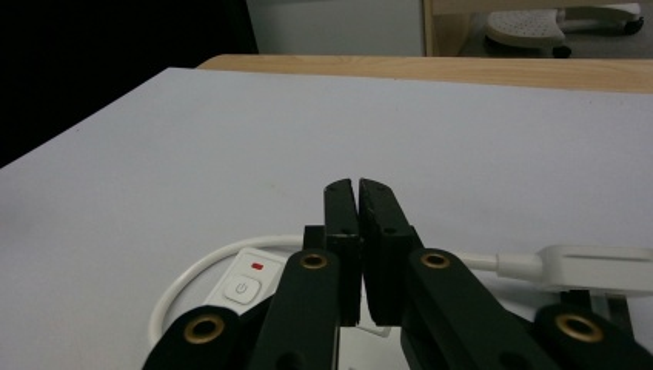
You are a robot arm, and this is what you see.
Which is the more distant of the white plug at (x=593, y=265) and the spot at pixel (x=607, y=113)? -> the spot at pixel (x=607, y=113)
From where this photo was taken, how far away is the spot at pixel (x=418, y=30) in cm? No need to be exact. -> approximately 126 cm
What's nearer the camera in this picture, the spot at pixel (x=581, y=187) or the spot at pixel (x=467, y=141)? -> the spot at pixel (x=581, y=187)
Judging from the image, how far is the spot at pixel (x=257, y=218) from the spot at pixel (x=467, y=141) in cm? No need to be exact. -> approximately 16 cm
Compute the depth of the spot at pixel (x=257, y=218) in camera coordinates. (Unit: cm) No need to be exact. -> approximately 24 cm
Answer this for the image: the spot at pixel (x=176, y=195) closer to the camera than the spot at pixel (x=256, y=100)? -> yes
